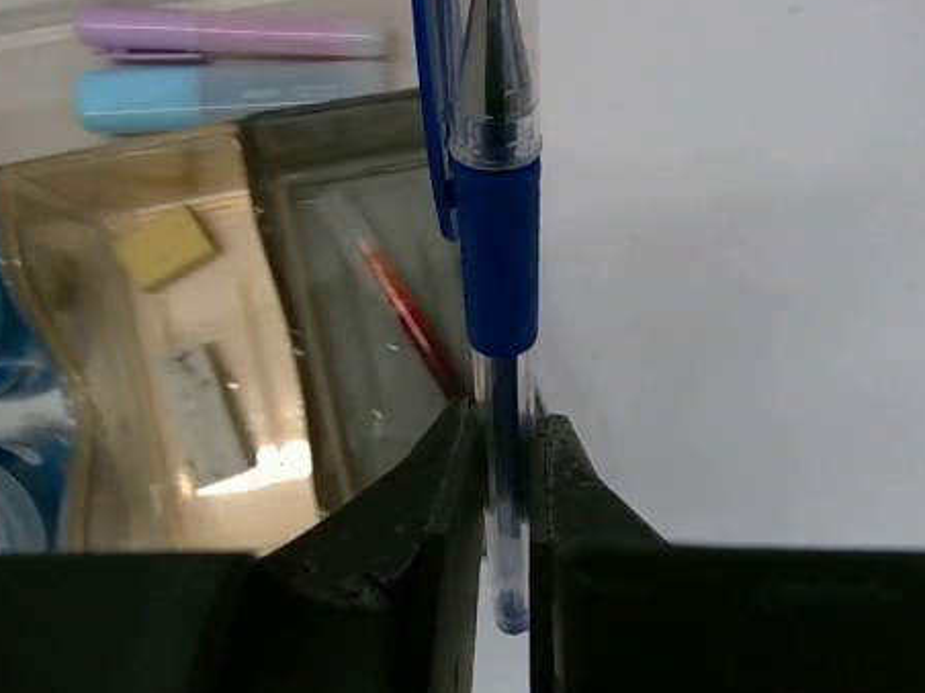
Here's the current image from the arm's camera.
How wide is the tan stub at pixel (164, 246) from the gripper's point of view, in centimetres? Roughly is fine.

3cm

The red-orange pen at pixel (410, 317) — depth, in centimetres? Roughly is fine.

33cm

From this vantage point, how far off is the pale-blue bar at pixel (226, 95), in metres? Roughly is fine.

0.31m

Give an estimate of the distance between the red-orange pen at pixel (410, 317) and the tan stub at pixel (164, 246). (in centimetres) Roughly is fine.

10cm

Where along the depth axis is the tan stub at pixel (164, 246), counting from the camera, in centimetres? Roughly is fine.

31cm

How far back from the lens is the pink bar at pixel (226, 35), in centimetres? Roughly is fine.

31cm

